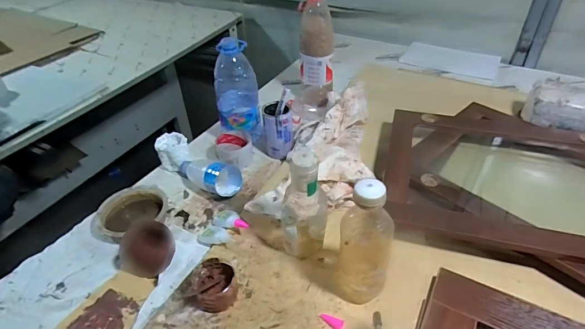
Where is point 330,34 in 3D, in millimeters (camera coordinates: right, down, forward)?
(97, -330, 936)

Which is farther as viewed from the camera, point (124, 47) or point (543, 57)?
point (124, 47)

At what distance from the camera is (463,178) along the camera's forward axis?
0.74 meters

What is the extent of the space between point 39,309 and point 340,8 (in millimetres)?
1158

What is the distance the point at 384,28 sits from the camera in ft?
4.27

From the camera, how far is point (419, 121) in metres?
0.84

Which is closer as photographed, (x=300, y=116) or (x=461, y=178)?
(x=461, y=178)

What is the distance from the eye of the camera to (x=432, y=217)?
0.65m

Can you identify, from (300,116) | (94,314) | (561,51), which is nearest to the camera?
(94,314)

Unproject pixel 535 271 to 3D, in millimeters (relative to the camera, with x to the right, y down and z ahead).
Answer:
(393, 173, 597)

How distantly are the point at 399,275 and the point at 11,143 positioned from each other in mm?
972

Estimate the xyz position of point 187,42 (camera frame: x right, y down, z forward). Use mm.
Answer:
(-397, -462, 1396)

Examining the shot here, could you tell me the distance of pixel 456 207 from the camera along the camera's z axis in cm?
65.1

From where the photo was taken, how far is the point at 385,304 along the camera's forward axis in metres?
0.56

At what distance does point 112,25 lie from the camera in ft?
5.17

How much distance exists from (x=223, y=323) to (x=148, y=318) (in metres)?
0.12

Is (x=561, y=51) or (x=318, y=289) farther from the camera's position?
(x=561, y=51)

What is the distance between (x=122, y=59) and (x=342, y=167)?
0.98 m

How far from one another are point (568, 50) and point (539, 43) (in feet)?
0.28

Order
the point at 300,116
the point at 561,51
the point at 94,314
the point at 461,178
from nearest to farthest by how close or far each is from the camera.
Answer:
the point at 94,314 < the point at 461,178 < the point at 300,116 < the point at 561,51

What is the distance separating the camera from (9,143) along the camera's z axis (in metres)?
0.93

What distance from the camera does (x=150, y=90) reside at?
177.6 cm

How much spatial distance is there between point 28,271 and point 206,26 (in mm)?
1150
